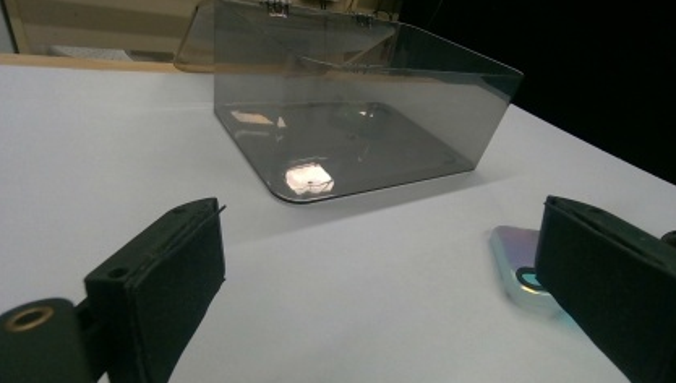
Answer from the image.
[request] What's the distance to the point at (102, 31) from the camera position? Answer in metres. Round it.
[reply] around 1.18m
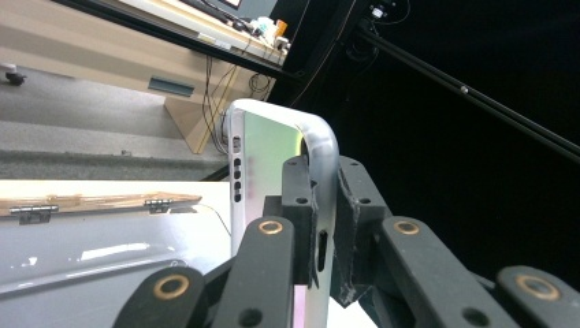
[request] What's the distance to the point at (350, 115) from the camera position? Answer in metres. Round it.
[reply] around 1.41m
